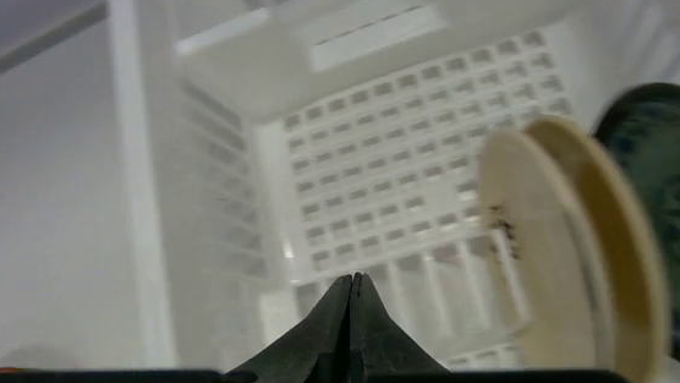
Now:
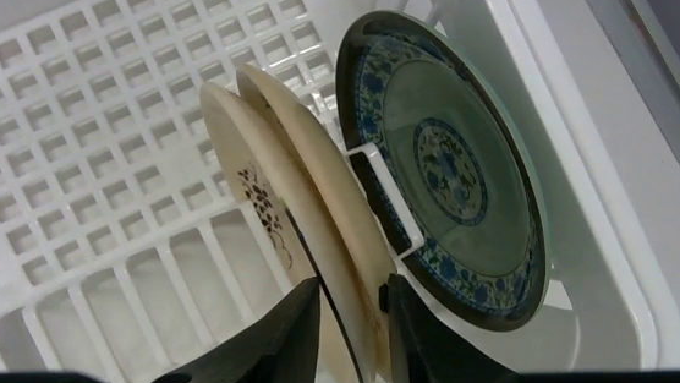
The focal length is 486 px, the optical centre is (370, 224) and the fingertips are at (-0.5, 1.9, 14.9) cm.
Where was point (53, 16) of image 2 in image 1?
[370, 84]
